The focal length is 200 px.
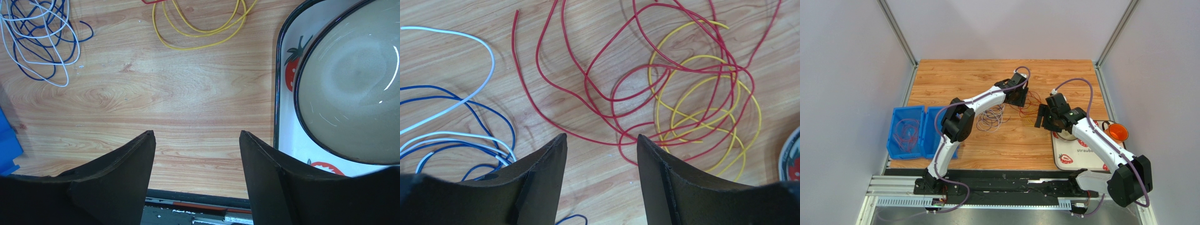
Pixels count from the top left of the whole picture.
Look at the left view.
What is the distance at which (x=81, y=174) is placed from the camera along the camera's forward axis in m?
0.071

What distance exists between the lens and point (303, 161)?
24.7 centimetres

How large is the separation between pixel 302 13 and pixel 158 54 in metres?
0.160

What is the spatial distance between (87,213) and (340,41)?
21.9 cm

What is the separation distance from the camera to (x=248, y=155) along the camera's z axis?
0.122 metres

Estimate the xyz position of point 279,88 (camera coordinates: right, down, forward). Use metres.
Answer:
(0.086, -0.025, 0.211)

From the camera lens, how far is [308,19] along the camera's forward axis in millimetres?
187

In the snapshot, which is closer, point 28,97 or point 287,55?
point 287,55

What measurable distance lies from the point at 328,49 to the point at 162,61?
0.581 ft

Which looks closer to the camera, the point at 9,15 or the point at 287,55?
the point at 287,55

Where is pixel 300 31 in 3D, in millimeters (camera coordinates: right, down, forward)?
(100, -78, 194)

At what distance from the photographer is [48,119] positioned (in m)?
0.343

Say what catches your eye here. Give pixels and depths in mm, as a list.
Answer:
- grey bowl (352, 84): 193 mm

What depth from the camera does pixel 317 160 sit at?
0.242 m

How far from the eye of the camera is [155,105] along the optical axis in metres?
0.278

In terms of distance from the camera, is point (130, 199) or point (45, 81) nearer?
point (130, 199)

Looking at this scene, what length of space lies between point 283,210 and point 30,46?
38.0 centimetres

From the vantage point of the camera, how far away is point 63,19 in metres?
0.262
